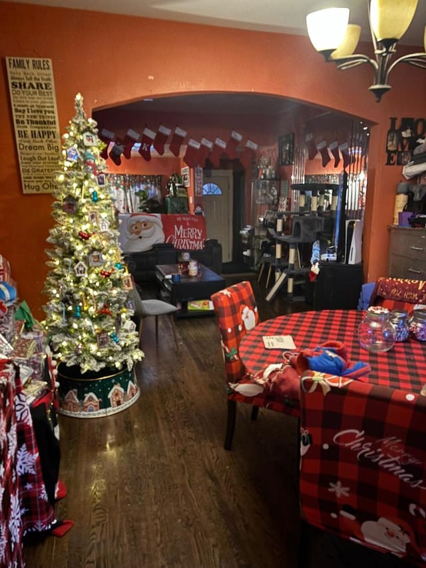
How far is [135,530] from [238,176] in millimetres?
7519

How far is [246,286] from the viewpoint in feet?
7.56

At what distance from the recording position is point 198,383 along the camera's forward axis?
10.1 feet

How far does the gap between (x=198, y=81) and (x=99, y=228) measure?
151cm

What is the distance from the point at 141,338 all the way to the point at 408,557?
329 centimetres

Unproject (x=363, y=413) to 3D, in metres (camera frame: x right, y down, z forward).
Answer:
(0.41, 0.35, 1.03)

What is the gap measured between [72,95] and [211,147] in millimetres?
3773

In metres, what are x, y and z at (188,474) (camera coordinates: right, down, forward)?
(-0.13, 1.03, 2.08)

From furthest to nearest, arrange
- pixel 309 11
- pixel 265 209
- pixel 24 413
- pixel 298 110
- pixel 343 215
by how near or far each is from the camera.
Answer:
1. pixel 265 209
2. pixel 298 110
3. pixel 343 215
4. pixel 309 11
5. pixel 24 413

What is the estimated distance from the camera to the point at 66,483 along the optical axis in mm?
2027

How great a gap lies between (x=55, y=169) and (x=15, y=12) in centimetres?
105

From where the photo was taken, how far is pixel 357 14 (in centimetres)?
288

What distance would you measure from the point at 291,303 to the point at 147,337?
226 cm

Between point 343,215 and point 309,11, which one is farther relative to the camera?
point 343,215

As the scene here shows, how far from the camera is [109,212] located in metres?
2.63

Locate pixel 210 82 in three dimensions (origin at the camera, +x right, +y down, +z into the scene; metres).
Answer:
(-0.02, -1.63, 3.12)

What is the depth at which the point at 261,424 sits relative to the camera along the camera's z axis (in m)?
2.54

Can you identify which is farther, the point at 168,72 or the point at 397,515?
the point at 168,72

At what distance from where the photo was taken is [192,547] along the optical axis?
164 cm

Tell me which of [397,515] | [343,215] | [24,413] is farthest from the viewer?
[343,215]

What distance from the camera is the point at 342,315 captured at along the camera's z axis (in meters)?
2.27

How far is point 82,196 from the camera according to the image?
2492mm

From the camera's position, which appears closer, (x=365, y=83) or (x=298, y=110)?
(x=365, y=83)
